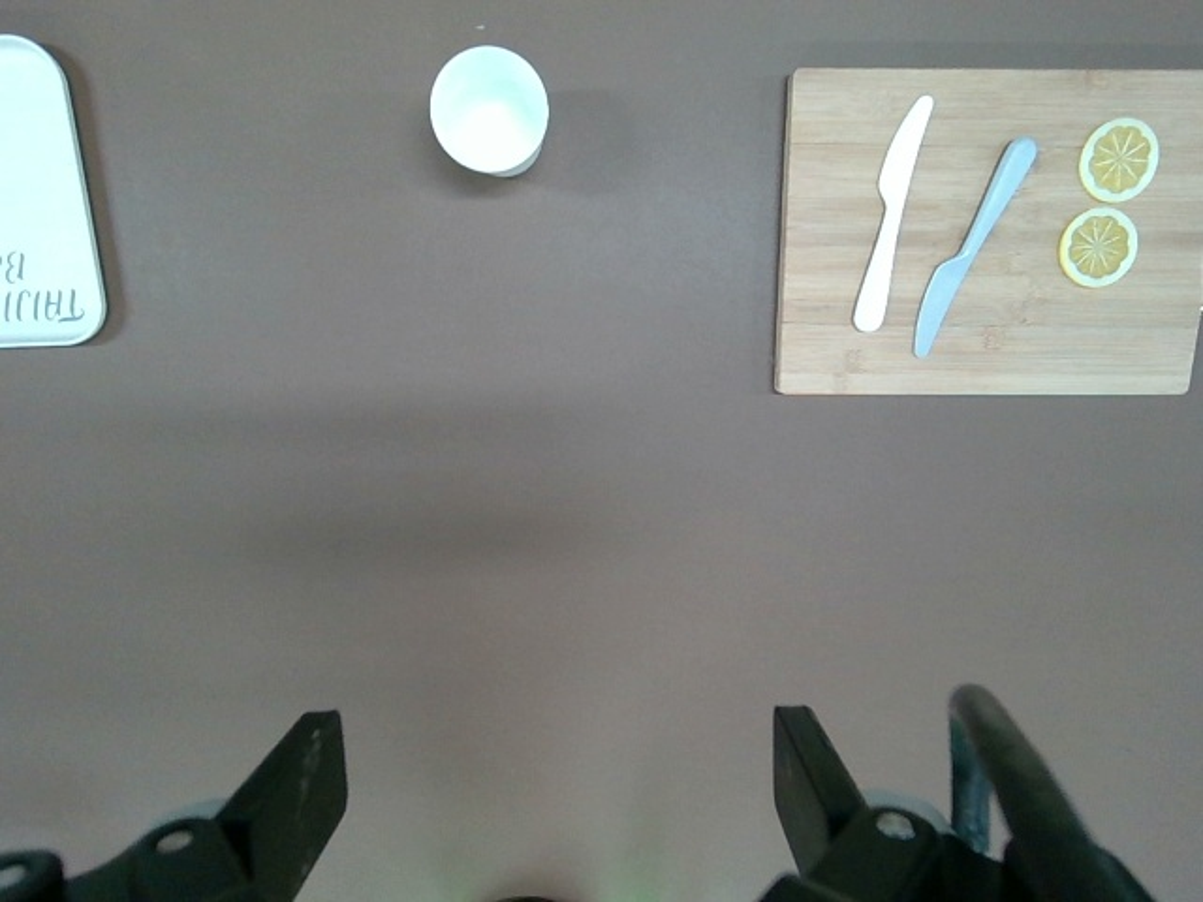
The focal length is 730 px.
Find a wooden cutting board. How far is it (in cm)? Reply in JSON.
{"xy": [826, 339], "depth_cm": 56.2}
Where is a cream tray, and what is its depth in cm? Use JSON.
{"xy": [40, 228], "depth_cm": 55.3}
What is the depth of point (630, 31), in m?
0.532
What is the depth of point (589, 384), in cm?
58.3
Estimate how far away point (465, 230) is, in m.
0.559
